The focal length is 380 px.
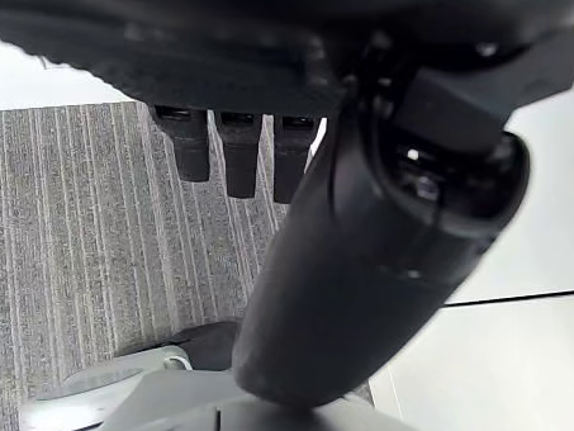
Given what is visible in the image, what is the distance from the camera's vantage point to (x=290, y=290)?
76mm

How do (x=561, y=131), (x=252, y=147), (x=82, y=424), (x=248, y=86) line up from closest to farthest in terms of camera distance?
(x=248, y=86) < (x=252, y=147) < (x=561, y=131) < (x=82, y=424)

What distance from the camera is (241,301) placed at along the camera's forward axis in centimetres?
66.7

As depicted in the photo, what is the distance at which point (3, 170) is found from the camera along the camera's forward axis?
651mm

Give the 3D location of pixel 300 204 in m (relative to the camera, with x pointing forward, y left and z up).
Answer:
(0.068, -0.002, 0.002)

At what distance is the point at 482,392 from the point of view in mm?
354

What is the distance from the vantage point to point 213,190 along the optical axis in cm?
69.4

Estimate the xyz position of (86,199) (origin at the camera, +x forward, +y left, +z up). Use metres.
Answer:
(0.663, 0.337, 0.028)

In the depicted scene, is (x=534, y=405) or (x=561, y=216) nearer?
(x=561, y=216)

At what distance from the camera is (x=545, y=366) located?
26.9 centimetres

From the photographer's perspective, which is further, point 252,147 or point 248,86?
point 252,147

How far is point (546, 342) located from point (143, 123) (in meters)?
0.68

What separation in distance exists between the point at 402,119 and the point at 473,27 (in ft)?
0.05

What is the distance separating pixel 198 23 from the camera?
0.169 ft

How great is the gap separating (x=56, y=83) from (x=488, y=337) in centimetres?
67.9

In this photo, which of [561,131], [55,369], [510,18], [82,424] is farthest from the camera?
[55,369]

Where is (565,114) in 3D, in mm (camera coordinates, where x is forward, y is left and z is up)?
(205, -155, 56)

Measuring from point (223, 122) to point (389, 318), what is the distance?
0.249 ft

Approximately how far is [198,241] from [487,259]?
48.9 centimetres

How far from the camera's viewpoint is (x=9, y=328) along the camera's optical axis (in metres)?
0.60

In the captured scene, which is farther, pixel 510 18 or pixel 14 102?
pixel 14 102

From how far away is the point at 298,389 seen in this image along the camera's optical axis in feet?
0.31

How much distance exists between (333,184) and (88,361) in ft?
2.20
